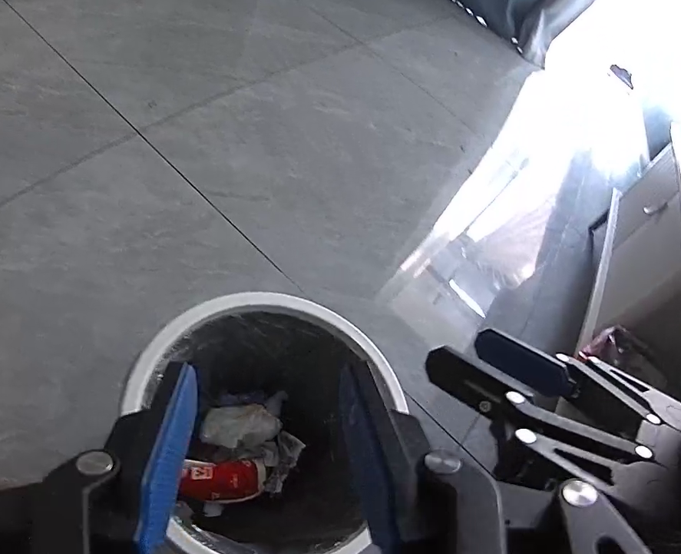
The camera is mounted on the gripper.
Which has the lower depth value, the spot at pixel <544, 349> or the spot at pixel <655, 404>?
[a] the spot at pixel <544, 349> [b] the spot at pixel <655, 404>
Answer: [b]
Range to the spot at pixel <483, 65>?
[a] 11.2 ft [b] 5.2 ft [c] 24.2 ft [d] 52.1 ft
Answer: [b]
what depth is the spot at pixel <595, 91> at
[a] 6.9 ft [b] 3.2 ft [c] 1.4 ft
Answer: [a]
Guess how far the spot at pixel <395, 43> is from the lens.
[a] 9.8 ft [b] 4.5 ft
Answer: [b]
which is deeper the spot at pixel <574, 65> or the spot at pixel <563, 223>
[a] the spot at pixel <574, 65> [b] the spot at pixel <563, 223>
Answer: [a]
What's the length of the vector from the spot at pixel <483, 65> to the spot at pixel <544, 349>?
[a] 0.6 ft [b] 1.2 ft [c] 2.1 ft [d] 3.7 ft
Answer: [d]
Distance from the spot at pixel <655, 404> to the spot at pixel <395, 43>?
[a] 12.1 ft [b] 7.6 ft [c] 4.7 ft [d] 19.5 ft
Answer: [c]
